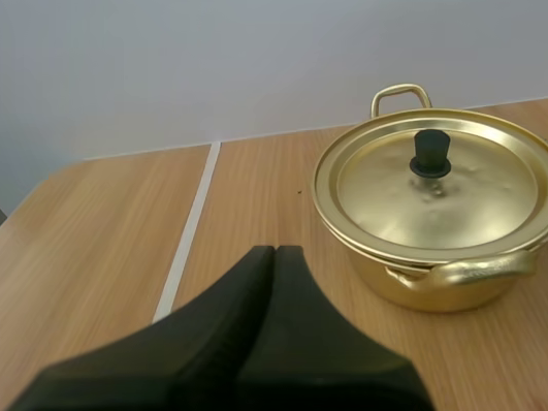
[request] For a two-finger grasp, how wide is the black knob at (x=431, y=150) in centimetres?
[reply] 2.1
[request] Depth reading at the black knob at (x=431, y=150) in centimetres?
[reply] 26.0
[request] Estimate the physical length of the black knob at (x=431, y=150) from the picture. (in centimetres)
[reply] 3.2
